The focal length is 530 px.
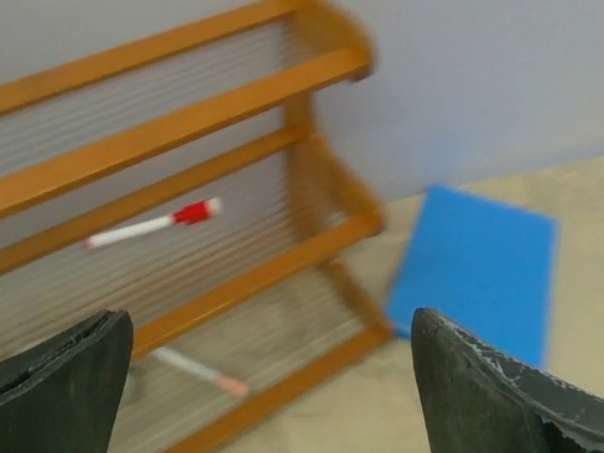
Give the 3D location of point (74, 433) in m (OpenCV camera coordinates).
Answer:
(-0.048, 0.043, 0.110)

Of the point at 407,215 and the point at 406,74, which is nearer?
the point at 406,74

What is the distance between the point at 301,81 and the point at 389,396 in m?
0.320

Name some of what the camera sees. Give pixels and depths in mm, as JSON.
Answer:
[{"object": "wooden rack", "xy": [136, 140], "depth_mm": 309}]

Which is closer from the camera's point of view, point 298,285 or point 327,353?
point 327,353

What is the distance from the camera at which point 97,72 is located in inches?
13.82

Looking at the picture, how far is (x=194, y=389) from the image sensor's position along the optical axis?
1.680 feet

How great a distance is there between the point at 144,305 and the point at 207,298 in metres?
0.057

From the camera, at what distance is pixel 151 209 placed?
0.459 m

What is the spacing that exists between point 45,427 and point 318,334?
1.532 ft

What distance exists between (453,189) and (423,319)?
0.566 metres

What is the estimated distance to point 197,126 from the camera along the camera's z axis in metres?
0.319

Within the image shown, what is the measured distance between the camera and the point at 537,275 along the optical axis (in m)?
0.592

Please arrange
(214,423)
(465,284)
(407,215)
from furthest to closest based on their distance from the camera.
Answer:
(407,215) → (465,284) → (214,423)

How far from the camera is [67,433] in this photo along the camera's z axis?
10.6 centimetres

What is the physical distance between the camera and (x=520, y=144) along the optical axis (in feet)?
2.202

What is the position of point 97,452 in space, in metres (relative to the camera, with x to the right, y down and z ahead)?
(-0.048, 0.052, 0.122)

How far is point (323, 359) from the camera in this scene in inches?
20.22
